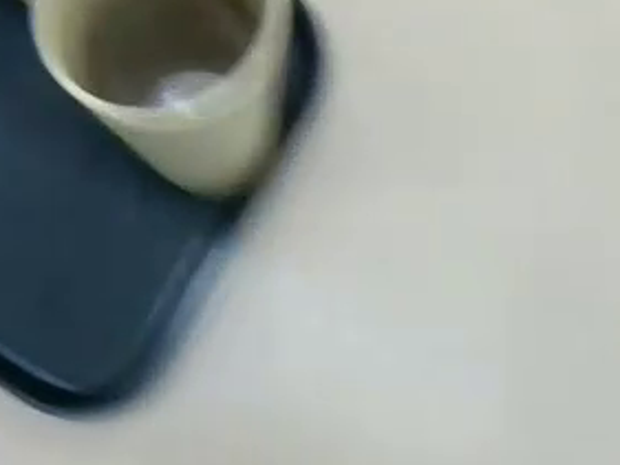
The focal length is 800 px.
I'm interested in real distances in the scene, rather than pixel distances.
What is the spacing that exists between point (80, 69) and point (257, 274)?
0.155 meters

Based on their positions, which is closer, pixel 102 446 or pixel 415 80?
pixel 102 446

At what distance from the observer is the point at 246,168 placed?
40.8 cm

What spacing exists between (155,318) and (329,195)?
113 mm

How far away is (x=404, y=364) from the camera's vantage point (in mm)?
413

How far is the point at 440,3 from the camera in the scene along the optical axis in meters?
0.450

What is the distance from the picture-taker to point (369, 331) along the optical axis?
41.6cm

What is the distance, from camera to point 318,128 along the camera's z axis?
1.424 feet

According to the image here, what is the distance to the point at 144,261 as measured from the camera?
1.371 feet

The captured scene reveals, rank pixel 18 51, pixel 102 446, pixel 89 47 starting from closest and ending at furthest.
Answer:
pixel 89 47
pixel 102 446
pixel 18 51

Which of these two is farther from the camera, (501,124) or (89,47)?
(501,124)

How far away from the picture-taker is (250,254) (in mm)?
422

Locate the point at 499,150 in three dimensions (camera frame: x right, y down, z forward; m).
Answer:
(0.104, -0.047, 0.435)

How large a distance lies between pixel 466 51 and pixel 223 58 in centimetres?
14.2

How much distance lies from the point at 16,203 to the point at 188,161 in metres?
0.138

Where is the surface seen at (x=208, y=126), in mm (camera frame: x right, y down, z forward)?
(-37, -39, 292)

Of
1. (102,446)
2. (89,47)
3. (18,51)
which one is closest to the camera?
(89,47)

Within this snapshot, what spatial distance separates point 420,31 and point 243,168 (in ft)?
0.437

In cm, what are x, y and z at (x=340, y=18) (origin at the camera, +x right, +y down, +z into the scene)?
(1.6, -12.2, 44.6)

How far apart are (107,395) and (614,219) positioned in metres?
0.295

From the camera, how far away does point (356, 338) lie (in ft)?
1.361

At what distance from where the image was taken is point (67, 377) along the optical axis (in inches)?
16.05
